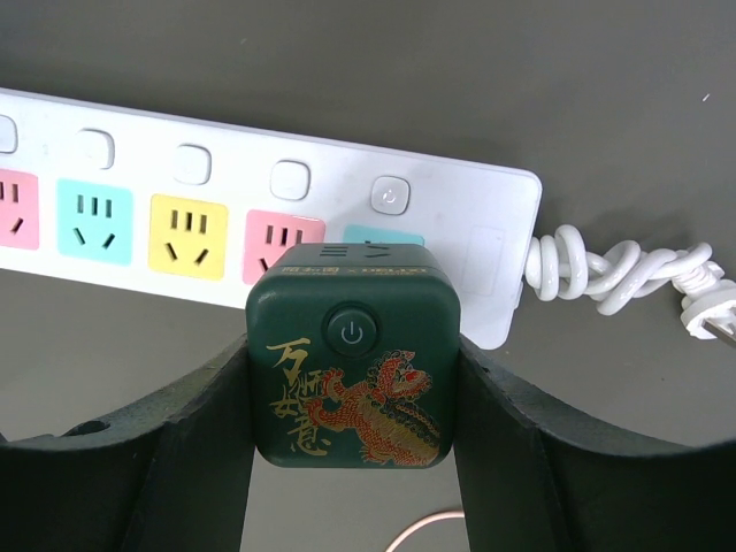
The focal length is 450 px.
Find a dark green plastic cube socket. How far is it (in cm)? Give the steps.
Location: (353, 324)
Endpoints: (250, 354), (456, 357)
Size in the image = sqrt((456 - 250)^2 + (357 - 354)^2) = 206 px
Real size ≈ 5.4 cm
Depth = focal length * real size / size in the image = 450 * 5.4 / 206 = 11.8 cm
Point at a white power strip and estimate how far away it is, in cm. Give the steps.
Location: (106, 189)
Endpoints: (244, 304), (272, 132)
Size in the image = sqrt((272 - 244)^2 + (304 - 132)^2) = 174 px
Real size ≈ 7.3 cm
Depth = focal length * real size / size in the image = 450 * 7.3 / 174 = 18.9 cm
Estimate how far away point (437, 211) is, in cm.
18.4
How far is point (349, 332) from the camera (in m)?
0.115
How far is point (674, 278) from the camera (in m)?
0.201
